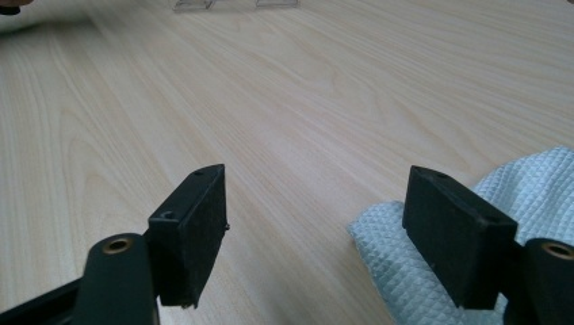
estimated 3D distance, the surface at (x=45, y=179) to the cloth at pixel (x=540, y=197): 0.268 m.
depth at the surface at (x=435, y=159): 0.168 m.
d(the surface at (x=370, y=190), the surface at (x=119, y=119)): 0.181 m.
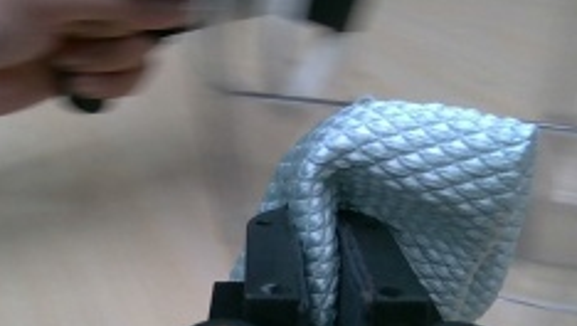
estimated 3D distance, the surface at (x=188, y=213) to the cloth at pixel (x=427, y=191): 0.199 m.
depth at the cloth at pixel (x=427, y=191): 0.090 m.
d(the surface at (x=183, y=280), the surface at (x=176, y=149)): 0.112 m.
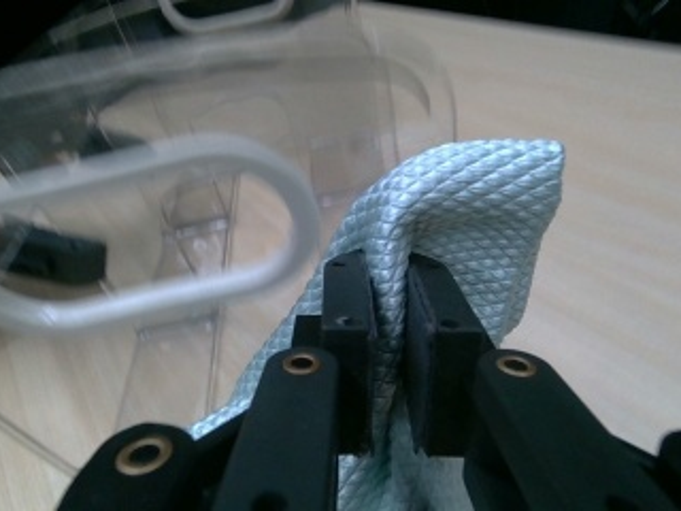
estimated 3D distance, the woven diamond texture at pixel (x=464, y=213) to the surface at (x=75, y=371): 0.216 m.
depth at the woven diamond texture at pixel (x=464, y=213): 0.094 m.
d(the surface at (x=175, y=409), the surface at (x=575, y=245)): 0.207 m.
